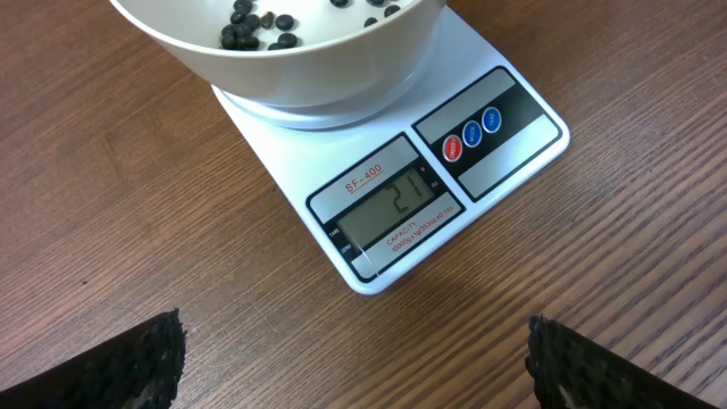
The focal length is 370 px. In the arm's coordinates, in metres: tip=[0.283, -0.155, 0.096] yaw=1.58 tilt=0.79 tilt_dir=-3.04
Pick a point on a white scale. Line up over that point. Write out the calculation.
White scale: at (390, 180)
Spot straight below the gripper: (381, 334)
Offset right in the picture ≈ 0.006 m
Offset up in the picture ≈ 0.079 m
Picture right, in the arm's axes = (cos(yaw), sin(yaw)) = (cos(1.58), sin(1.58)) = (-0.009, 1.000)
Picture up, in the arm's axes = (-sin(yaw), cos(yaw)) = (-1.000, -0.009)
Move = offset right × picture right + offset up × picture up = 0.006 × (-0.009, 1.000) + 0.079 × (-1.000, -0.009) = (-0.079, 0.005) m
New position = tip + move = (0.283, -0.155) + (-0.079, 0.005) = (0.204, -0.150) m
Distance to move = √((-0.079)² + 0.005²) = 0.079 m
Lined up before the move (within 0.02 m)? 0.079 ≥ 0.02, so no
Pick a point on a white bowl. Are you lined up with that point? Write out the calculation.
White bowl: at (314, 74)
Spot straight below the gripper: (381, 334)
Offset right in the picture ≈ -0.022 m
Offset up in the picture ≈ 0.096 m
Picture right, in the arm's axes = (cos(yaw), sin(yaw)) = (cos(1.58), sin(1.58)) = (-0.009, 1.000)
Picture up, in the arm's axes = (-sin(yaw), cos(yaw)) = (-1.000, -0.009)
Move = offset right × picture right + offset up × picture up = -0.022 × (-0.009, 1.000) + 0.096 × (-1.000, -0.009) = (-0.096, -0.023) m
New position = tip + move = (0.283, -0.155) + (-0.096, -0.023) = (0.187, -0.178) m
Distance to move = √((-0.096)² + (-0.023)²) = 0.099 m
Lined up (within 0.02 m)? 0.099 ≥ 0.02, so no
